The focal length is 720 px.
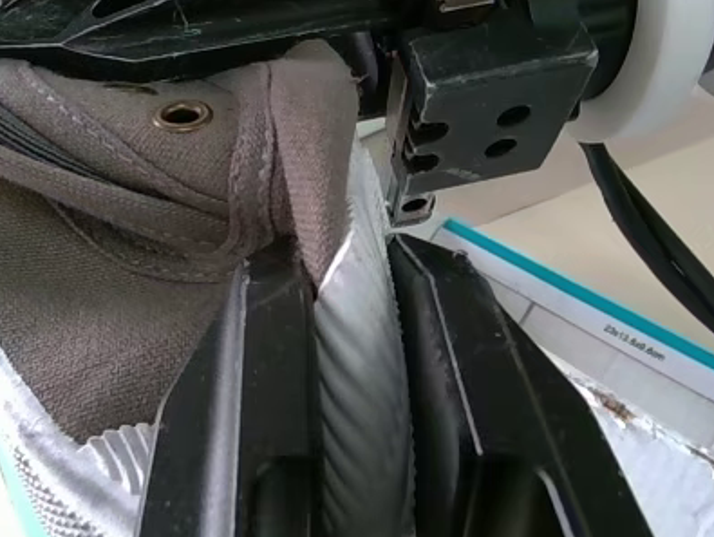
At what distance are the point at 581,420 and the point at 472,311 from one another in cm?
1.5

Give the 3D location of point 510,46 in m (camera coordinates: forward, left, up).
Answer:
(0.100, -0.021, 0.031)

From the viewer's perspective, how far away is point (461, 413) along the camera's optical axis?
0.209 ft

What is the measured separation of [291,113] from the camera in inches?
3.81

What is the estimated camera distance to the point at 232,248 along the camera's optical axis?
0.334 feet

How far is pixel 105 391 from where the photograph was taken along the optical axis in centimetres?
9.6

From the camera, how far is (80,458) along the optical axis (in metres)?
0.09

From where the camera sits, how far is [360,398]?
7.1 cm

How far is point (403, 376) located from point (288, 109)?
0.04 m

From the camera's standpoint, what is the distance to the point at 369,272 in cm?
7.9

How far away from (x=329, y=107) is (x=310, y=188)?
0.02 meters

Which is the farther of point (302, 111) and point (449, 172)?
point (449, 172)

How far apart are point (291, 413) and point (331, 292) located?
1.7cm

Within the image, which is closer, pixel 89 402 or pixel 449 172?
pixel 89 402

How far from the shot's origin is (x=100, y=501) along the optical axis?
89mm

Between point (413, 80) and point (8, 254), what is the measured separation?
0.213ft

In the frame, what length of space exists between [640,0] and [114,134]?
3.27 inches

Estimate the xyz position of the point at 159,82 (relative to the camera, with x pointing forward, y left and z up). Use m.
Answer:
(0.105, 0.030, 0.028)

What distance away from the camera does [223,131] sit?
0.10 m

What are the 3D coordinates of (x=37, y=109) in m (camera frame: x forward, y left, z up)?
(0.102, 0.048, 0.024)

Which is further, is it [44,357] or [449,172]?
[449,172]
